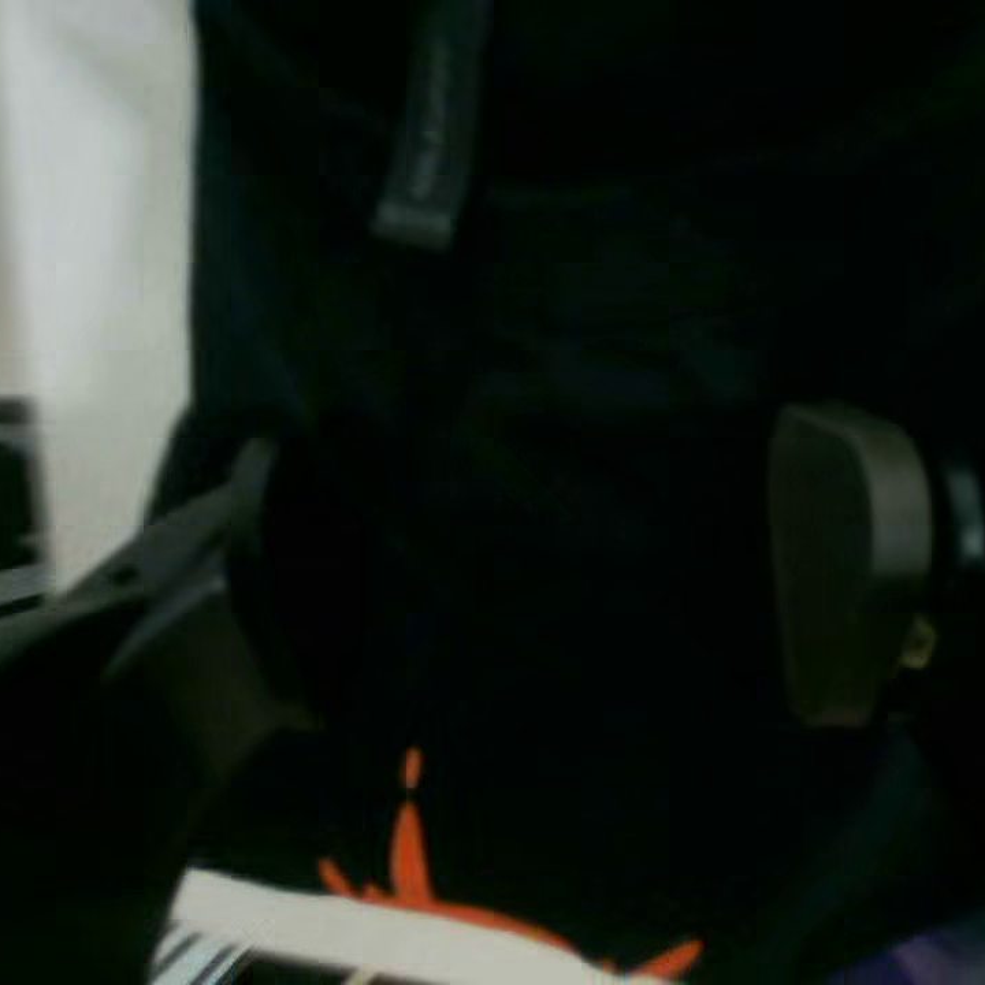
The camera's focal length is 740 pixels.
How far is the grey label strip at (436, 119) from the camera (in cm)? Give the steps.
Real size ~ 1.3 cm
Opposite edges: (403, 112), (476, 129)
Size in pixels = sqrt((476 - 403)**2 + (129 - 112)**2) = 75 px
Distance from the camera = focal length * real size / size in pixels = 740 * 1.3 / 75 = 12.8 cm
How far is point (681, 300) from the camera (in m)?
0.133
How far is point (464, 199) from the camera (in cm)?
13.4
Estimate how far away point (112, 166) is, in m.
0.154
